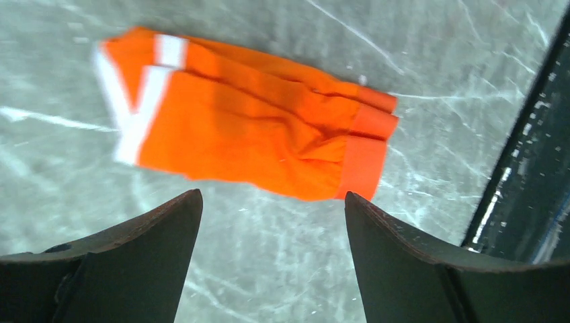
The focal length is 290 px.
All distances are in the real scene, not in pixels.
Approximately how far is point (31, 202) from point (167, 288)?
10.03 inches

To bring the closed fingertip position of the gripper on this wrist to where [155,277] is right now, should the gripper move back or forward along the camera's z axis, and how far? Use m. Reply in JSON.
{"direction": "back", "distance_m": 0.053}

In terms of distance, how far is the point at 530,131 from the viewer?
243 mm

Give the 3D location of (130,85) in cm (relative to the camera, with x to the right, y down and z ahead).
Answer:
(-11.5, -5.8, 21.6)

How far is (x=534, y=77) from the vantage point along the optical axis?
231mm

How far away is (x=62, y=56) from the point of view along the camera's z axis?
23.2cm

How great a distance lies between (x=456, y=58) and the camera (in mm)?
228

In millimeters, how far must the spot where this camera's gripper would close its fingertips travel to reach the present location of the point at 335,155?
84

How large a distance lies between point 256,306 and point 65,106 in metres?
0.26

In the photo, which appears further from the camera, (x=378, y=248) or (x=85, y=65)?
(x=85, y=65)

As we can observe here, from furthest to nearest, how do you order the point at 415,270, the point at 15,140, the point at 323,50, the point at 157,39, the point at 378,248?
1. the point at 15,140
2. the point at 323,50
3. the point at 157,39
4. the point at 378,248
5. the point at 415,270

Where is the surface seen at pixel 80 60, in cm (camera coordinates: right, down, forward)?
(-16.6, -8.3, 23.3)

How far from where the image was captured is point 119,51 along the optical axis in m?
0.21

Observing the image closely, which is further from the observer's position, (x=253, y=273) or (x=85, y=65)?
(x=253, y=273)

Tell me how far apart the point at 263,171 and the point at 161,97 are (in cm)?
9.3

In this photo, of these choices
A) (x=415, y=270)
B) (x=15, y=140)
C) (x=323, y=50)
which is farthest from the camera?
(x=15, y=140)

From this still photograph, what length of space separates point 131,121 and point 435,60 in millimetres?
240

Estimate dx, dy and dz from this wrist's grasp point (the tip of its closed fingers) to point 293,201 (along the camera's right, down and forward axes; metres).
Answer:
(0.014, 0.017, 0.116)

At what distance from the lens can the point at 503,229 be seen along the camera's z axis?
26.9cm

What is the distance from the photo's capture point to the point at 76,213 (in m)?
0.27

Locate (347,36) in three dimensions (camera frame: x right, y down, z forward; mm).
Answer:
(49, -99, 224)

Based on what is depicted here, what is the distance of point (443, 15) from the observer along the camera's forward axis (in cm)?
21.9

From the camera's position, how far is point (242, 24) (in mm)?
223

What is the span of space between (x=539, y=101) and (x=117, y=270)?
0.31 m

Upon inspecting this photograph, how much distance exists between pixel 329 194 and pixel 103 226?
217 mm

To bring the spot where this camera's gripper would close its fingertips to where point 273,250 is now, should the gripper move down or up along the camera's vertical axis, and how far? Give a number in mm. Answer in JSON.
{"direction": "down", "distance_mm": 67}
